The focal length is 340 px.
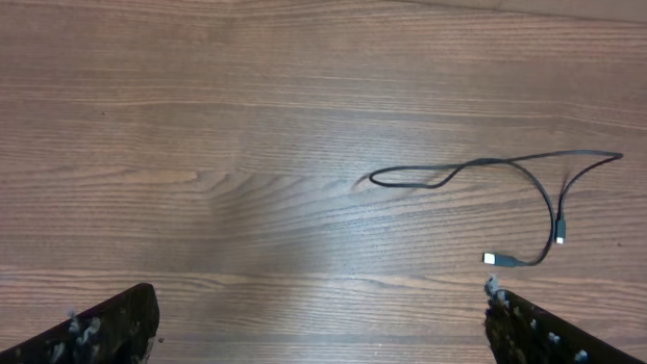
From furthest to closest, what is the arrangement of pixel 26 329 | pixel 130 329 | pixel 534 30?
pixel 534 30
pixel 26 329
pixel 130 329

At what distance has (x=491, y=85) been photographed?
0.47m

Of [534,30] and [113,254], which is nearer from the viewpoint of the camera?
[113,254]

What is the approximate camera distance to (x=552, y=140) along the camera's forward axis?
1.525 feet

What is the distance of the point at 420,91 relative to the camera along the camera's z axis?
45.9 cm

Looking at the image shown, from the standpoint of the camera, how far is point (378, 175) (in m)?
0.44

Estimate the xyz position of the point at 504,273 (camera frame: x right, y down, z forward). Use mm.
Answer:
(236, 119, 436)

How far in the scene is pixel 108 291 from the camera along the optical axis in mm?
396

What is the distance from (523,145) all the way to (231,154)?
39.2cm

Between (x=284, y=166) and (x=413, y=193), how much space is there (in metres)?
0.17

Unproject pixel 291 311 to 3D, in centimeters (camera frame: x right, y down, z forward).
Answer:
(-3.9, 15.7, 40.9)

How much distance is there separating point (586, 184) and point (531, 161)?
3.29 inches

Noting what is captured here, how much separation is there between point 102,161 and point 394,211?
368 millimetres

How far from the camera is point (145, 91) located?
43.0 centimetres

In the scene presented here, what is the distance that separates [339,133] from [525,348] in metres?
0.38

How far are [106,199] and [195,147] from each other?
12.2 cm

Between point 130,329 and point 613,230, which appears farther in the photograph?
point 613,230

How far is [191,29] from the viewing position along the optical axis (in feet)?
1.46

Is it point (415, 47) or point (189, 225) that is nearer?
point (189, 225)

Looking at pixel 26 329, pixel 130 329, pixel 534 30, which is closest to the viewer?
pixel 130 329

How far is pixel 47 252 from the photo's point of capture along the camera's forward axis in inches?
15.58

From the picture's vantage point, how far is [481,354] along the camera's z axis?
420mm

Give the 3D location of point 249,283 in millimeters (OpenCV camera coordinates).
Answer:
(-90, 123, 410)
